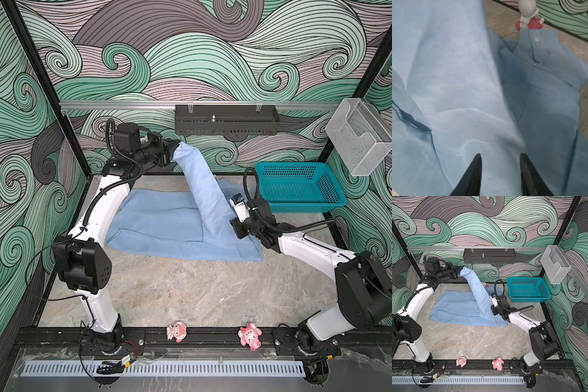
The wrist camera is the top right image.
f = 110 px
[INFO] the small white figurine at (527, 9) camera range: 23.7 cm
[INFO] distance point (442, 156) to the small white figurine at (527, 9): 32.3 cm
[INFO] nearer to lens (point (442, 156) / point (527, 51)): Point (442, 156)
[INFO] measured distance point (476, 64) to point (563, 79): 19.9 cm
